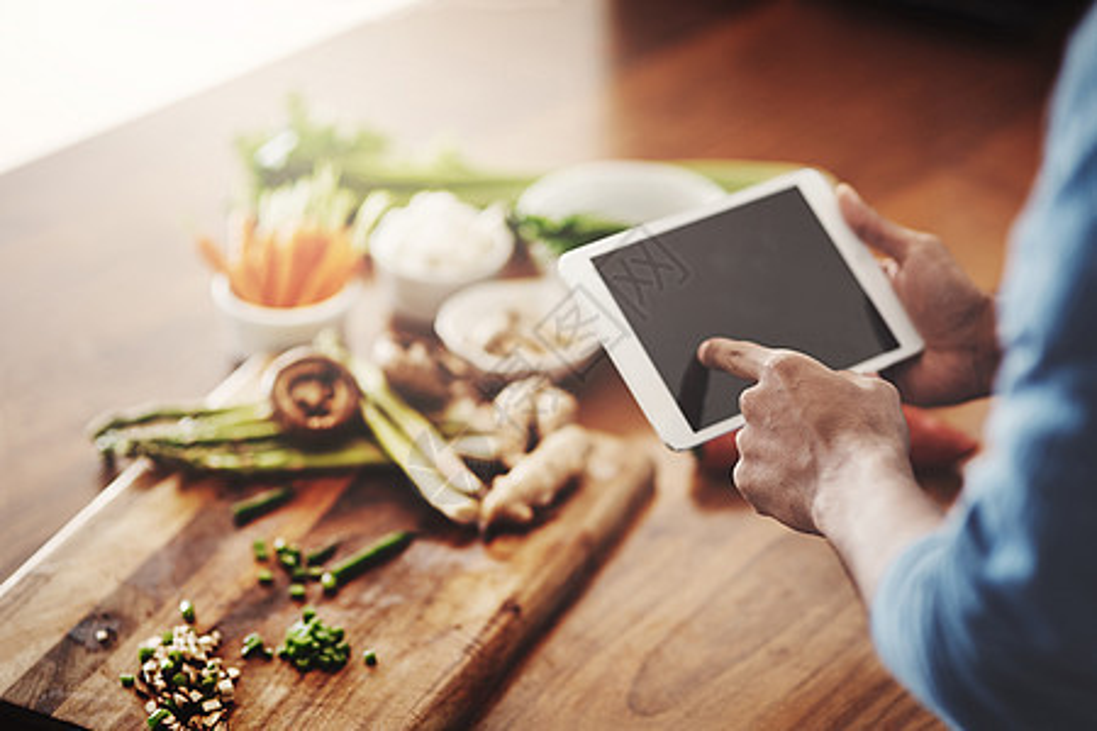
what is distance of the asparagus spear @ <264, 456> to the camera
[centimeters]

Approx. 113.6 centimeters

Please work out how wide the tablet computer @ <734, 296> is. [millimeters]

Approx. 137 millimeters

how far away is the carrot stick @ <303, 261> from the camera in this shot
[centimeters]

Approx. 122.7 centimeters

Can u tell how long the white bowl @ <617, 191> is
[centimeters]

Approx. 16.0 centimeters

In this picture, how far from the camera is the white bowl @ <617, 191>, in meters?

Approx. 1.339 meters

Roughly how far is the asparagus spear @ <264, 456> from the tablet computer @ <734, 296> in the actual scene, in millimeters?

Approx. 332 millimeters

